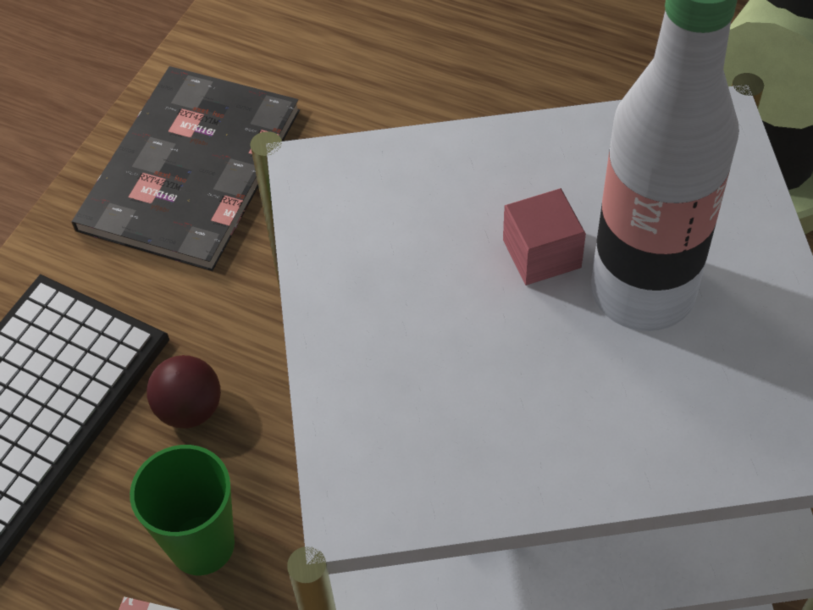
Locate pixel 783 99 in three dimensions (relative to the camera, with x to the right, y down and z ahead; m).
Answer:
(0.284, -0.155, 1.004)

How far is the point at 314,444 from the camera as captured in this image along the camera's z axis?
0.711m

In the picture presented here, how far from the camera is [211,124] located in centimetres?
120.7

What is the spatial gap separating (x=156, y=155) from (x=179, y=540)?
0.413m

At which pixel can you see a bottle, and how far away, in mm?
(667, 172), 630 mm

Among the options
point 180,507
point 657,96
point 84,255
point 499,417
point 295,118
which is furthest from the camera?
point 295,118

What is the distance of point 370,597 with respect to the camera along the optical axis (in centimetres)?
80.6

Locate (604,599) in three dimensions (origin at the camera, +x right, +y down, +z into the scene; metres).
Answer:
(0.119, 0.177, 0.800)

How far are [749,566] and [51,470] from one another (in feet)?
1.720

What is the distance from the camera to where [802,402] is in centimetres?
71.5

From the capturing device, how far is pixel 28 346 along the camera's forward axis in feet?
3.548

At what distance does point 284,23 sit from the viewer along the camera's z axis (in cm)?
129.7

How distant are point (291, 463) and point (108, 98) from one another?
1279mm

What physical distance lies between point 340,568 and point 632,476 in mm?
158

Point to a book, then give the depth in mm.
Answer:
[185, 169], 1179 mm

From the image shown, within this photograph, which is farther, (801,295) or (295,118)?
(295,118)

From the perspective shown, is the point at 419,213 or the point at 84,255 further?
the point at 84,255

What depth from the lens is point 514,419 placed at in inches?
28.14

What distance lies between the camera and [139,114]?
1.217 m
